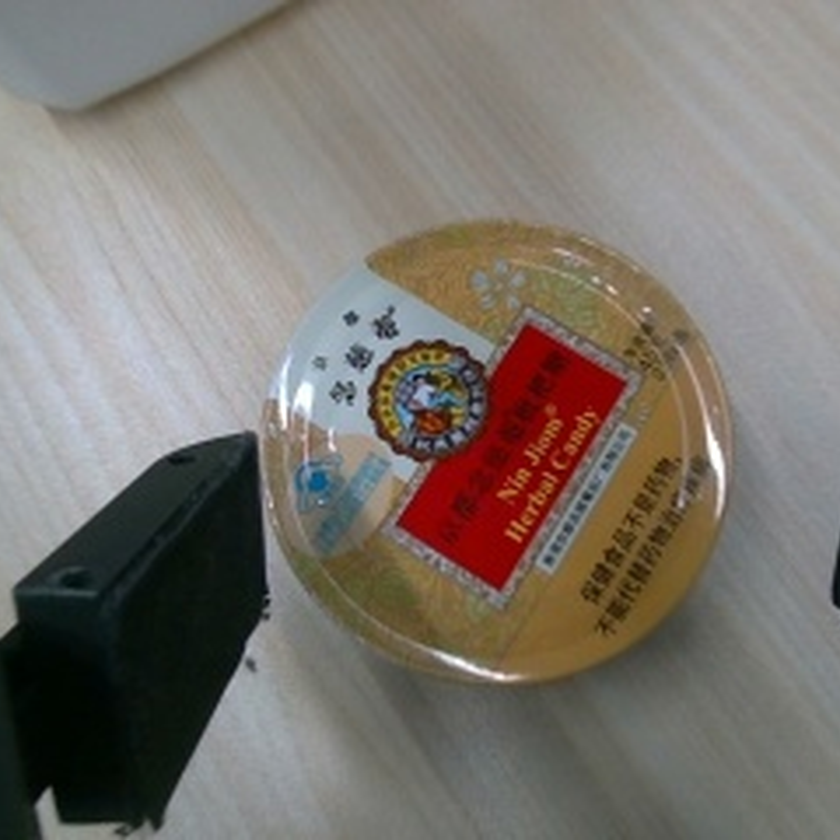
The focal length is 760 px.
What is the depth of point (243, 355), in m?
0.140
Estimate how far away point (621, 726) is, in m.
0.128
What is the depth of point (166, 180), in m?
0.147
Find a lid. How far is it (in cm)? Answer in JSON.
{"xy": [495, 442], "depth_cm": 11.2}
